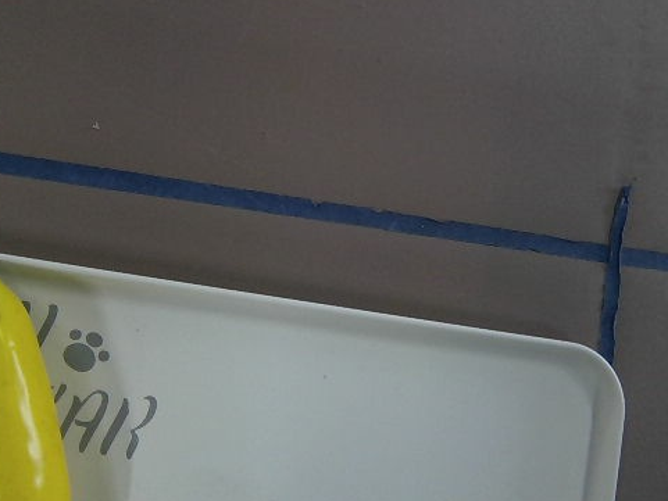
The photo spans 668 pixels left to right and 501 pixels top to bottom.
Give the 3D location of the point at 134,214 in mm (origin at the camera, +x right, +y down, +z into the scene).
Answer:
(-95, -17, 307)

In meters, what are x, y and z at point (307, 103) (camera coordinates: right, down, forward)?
(-0.013, -0.074, 0.324)

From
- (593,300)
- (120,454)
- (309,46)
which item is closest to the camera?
(120,454)

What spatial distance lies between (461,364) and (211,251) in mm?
138

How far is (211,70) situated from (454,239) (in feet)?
0.489

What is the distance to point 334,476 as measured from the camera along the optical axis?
0.316m

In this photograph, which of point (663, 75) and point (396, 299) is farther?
point (663, 75)

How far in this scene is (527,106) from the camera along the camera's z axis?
34.5 centimetres

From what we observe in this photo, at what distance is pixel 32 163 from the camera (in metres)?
0.300

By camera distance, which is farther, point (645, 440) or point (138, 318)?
point (645, 440)

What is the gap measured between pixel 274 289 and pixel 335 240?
0.128 ft

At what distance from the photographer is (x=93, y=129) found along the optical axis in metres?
0.306

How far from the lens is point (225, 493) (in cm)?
30.7

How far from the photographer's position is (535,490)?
0.333m

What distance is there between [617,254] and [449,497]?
0.157 metres

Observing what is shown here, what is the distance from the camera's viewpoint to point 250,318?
12.29 inches

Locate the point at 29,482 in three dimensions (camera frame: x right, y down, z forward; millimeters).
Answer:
(-123, 94, 262)

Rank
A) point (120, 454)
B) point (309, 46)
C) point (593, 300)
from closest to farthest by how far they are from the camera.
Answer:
1. point (120, 454)
2. point (309, 46)
3. point (593, 300)

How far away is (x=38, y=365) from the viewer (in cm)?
27.2

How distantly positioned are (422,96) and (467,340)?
0.128 metres

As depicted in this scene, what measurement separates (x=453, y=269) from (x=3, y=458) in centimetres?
22.0

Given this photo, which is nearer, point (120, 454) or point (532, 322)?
point (120, 454)

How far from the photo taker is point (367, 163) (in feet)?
1.078
